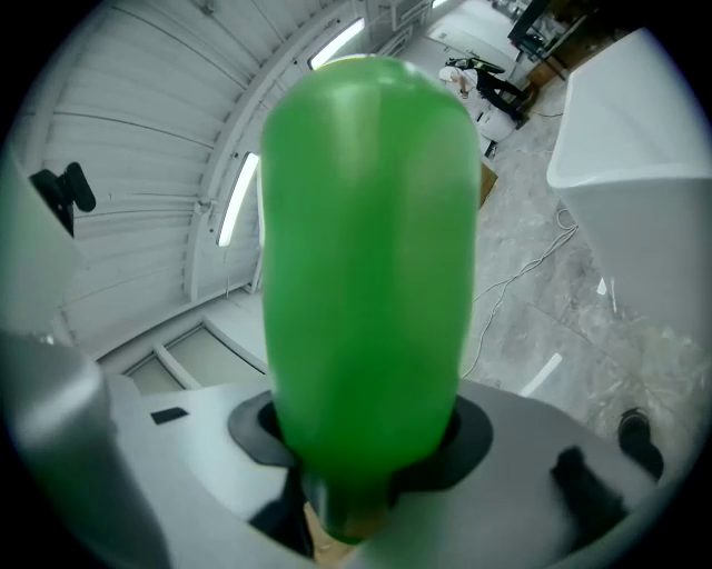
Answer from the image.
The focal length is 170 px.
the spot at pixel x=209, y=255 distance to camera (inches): 80
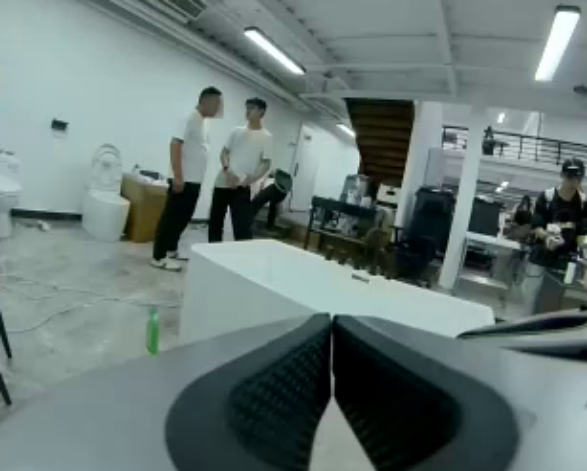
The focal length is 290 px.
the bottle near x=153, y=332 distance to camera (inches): 59
